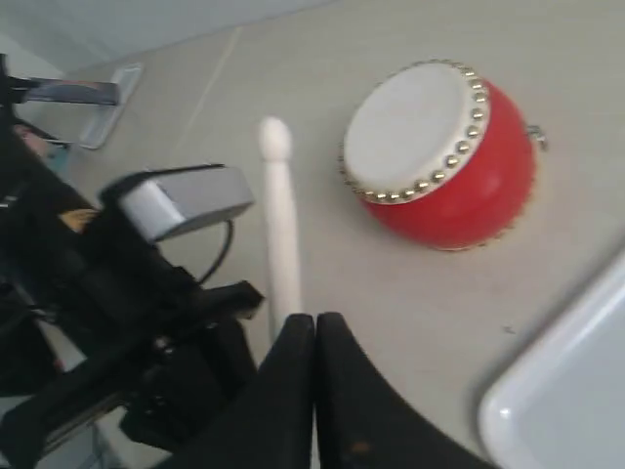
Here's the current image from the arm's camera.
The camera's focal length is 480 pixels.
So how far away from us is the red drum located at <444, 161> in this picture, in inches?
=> 12.2 in.
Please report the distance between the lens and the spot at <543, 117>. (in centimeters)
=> The depth is 40.0 cm.
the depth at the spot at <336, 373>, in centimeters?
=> Somewhere near 8.7 cm.
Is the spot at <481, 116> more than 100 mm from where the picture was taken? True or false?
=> True.
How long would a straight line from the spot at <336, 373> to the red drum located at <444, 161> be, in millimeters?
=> It comes to 245 mm.
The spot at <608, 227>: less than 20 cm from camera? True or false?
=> False.
